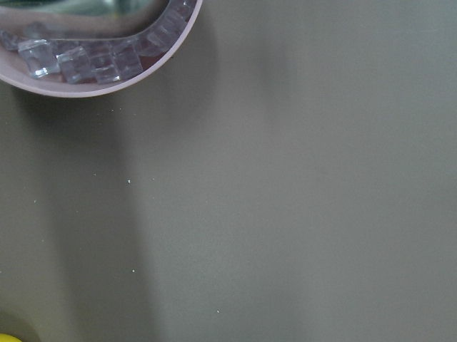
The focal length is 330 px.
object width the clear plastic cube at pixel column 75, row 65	2.4 centimetres
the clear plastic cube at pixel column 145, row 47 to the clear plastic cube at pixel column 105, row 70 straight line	4.1 centimetres
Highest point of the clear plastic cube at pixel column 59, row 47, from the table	6.5 centimetres
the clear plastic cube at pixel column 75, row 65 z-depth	27.8 centimetres
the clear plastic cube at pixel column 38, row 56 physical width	2.1 centimetres
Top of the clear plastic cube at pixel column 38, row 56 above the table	6.8 centimetres
